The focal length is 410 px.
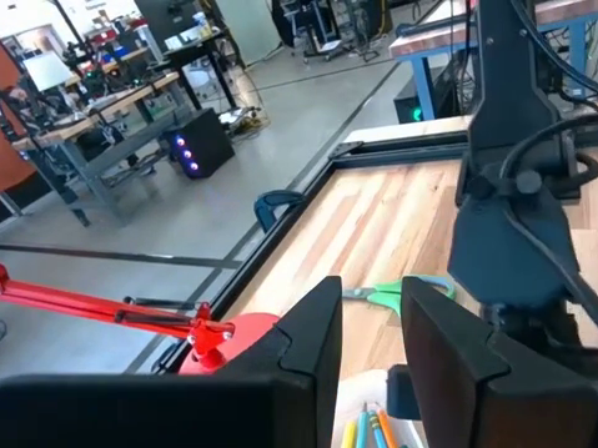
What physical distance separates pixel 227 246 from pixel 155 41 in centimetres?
297.1

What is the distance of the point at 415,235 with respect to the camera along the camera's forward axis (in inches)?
22.55

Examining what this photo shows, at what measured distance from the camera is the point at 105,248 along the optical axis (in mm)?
3618

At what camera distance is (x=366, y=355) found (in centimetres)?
43.1

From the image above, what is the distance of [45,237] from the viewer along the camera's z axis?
445.0cm

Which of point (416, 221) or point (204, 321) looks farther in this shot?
point (416, 221)

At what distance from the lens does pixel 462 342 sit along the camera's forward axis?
6.7 centimetres

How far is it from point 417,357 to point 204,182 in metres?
4.13

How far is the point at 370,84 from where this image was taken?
4.79 meters

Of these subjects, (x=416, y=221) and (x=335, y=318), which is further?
(x=416, y=221)

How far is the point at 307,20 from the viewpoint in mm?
5831

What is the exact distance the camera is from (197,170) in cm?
409.7

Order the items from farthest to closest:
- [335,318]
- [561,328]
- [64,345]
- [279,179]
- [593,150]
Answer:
1. [279,179]
2. [64,345]
3. [593,150]
4. [561,328]
5. [335,318]

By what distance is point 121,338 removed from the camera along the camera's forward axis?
2426mm

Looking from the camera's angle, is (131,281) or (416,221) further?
(131,281)

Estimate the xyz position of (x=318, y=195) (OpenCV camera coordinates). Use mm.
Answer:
(41, -56, 790)

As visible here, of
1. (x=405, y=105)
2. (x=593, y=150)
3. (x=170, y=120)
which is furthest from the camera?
(x=170, y=120)

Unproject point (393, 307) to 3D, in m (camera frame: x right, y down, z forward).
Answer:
(0.111, 0.097, 0.461)

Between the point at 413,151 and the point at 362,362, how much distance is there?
18.40 inches

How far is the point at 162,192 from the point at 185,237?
4.011 ft

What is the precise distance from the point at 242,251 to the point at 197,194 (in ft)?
4.48

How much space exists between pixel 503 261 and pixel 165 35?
204.30 inches

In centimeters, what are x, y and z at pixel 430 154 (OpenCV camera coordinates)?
(24.4, -13.0, 73.3)
